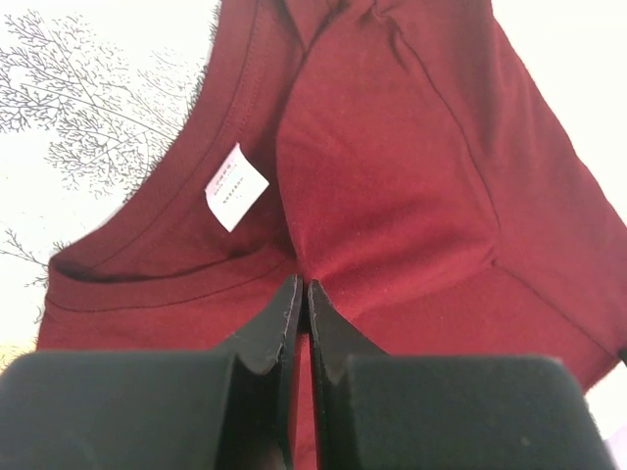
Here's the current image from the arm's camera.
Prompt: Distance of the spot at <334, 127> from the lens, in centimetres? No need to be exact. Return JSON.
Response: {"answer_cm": 20}

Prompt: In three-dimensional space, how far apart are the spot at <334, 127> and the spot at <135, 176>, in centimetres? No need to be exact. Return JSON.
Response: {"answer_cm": 10}

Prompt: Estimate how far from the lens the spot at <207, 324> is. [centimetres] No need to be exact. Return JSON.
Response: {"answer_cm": 24}

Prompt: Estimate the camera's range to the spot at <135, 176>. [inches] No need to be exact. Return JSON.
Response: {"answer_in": 7}

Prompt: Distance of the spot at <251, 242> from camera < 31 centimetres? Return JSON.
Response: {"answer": true}

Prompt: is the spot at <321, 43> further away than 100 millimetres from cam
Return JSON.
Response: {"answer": true}

